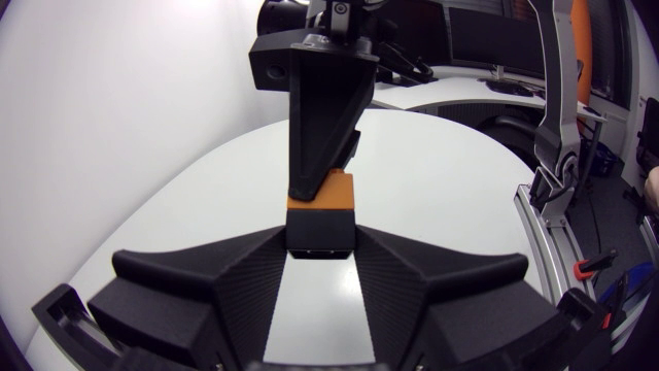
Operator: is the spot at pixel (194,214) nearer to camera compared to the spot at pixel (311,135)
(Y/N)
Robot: N
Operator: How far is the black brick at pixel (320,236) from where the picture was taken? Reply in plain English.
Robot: Approximately 99 mm.
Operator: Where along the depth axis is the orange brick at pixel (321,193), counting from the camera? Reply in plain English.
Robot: Approximately 108 mm.
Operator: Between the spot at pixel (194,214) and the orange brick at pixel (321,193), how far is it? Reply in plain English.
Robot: Estimated: 450 mm.
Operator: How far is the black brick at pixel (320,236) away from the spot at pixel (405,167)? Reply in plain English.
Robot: About 445 mm.
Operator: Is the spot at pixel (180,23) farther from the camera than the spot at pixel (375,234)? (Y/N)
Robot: Y
